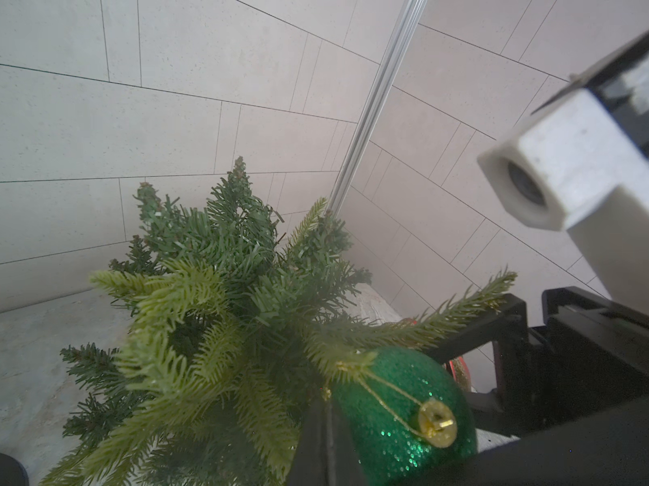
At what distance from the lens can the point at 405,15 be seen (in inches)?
23.65

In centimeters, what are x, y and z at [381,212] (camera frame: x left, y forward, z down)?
(-16.3, 77.9, -8.0)

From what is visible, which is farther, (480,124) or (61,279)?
(480,124)

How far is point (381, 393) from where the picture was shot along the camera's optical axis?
0.098 meters

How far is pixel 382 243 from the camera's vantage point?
2.614ft

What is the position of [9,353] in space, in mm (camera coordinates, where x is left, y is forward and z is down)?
(442, 379, 145)

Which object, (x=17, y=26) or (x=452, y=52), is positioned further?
(x=452, y=52)

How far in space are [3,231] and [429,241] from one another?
78.1 cm

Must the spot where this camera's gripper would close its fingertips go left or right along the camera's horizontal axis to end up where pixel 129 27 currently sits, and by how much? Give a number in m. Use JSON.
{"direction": "left", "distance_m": 0.241}

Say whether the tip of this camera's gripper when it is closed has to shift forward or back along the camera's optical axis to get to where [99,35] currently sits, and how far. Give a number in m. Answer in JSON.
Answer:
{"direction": "forward", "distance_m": 0.240}

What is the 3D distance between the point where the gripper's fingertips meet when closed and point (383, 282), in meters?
0.752

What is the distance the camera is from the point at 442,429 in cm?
8.8

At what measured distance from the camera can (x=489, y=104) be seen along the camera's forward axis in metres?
0.560

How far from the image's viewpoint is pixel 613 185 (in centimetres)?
7.0

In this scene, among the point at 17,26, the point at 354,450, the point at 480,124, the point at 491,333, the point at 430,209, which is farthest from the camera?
the point at 430,209

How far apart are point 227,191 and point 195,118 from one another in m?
0.362

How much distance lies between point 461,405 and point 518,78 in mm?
635

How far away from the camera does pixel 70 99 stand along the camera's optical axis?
13.69 inches

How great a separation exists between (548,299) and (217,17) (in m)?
0.497

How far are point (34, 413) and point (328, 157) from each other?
682mm

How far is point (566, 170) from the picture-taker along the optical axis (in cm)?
7.1

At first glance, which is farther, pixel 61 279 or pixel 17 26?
pixel 61 279

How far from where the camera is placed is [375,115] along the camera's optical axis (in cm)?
71.5

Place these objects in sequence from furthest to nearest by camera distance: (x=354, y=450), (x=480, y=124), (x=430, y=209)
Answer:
(x=430, y=209), (x=480, y=124), (x=354, y=450)

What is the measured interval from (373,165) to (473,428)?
725 millimetres

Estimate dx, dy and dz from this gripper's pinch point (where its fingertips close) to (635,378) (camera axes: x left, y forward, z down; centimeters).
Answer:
(-8.8, -1.8, -1.8)

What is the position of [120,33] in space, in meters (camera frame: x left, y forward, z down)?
(0.249, 0.344, -0.240)
